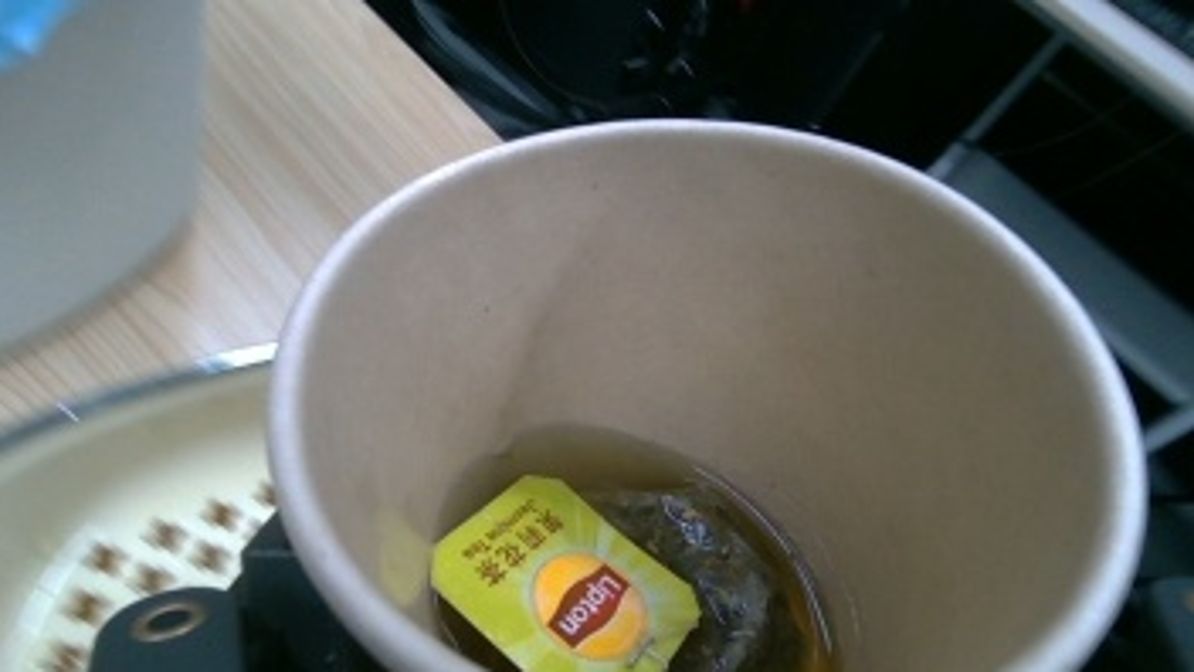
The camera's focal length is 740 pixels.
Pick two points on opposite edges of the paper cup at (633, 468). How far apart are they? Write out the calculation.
Real span ≈ 7.1 cm
Edges: (273, 468), (1141, 468)
Span in the image = 1141 - 273 = 868 px
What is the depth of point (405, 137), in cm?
45.9
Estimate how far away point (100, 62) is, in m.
0.24
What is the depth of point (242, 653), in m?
0.06
